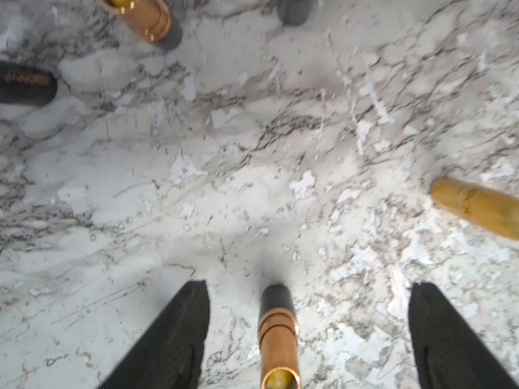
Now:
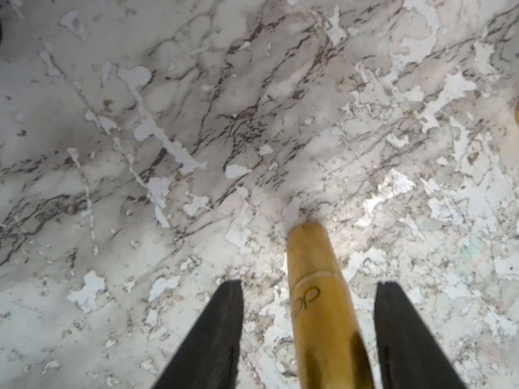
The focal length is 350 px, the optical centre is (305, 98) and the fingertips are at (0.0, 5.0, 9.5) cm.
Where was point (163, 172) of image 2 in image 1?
[369, 119]
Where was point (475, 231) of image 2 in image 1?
out of view
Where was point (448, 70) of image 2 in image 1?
out of view
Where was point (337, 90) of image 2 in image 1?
[477, 97]
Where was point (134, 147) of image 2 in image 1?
[357, 98]
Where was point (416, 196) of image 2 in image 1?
[514, 180]
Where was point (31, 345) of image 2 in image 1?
[256, 212]
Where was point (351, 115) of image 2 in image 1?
[482, 115]
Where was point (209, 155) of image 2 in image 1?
[397, 115]
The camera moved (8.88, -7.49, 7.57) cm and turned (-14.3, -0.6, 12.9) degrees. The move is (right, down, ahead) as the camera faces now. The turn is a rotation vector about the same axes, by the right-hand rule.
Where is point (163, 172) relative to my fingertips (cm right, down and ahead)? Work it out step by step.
Match in image 1: (369, 119)
Lens distortion: small
With the camera's turn undone = (369, 119) rotated by (14.3, 0.6, -12.9) degrees = (367, 16)
Disparity in x = 367 - 163 = 204 px
Pixels from centre = 367 - 305 = 62 px
Depth = (focal length · move right - pixels from centre · move ahead) / disparity = (350 · 8.88 - 62 · 7.57) / 204 = (3108 - 469.34) / 204 = 2638.66 / 204 = 12.9 cm
Right of the camera = (x - centre x) · depth / focal length = (163 - 305) · 12.9 / 350 = -5.2 cm
Down from the camera = (y - centre y) · depth / focal length = (172 - 98) · 12.9 / 350 = 2.7 cm
Offset = (right, down, depth) - fingertips = (-5.2, 2.7, 12.9) - (0.0, 5.0, 9.5) = (-5.2, -2.3, 3.4) cm
Is that point where the fingertips would close? no
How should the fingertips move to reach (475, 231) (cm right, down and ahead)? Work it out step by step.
Match in image 1: out of view, so can't triangulate
Estimated depth ≈ 15.0 cm
Right of the camera ≈ 7.3 cm
Down from the camera ≈ 5.4 cm
Offset = (right, down, depth) - fingertips = (7.3, 5.4, 15.0) - (0.0, 5.0, 9.5) = (7.3, 0.4, 5.5) cm
Is that point where the fingertips would close? no
